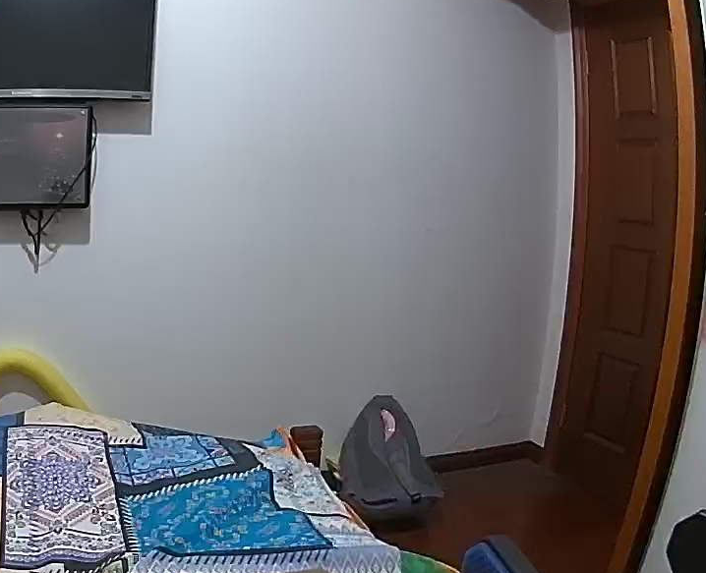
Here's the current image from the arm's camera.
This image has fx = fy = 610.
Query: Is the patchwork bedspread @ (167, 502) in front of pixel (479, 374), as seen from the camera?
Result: Yes
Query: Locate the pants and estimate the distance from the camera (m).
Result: I can't tell, because I don't see any pants.
